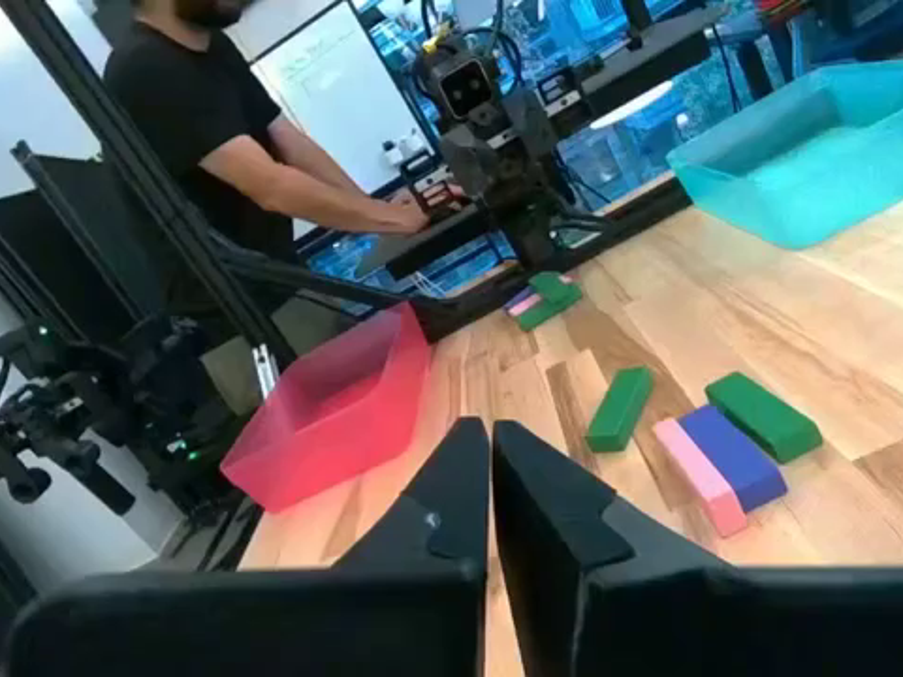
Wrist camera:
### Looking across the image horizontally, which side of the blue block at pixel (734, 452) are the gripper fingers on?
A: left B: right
A

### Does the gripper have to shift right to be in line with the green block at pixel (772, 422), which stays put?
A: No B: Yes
B

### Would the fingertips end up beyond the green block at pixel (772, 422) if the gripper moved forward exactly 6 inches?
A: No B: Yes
A

